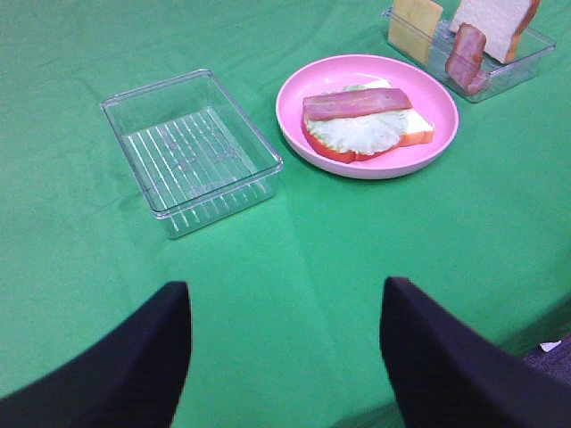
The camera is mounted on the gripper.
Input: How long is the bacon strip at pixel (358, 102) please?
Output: Around 126 millimeters.
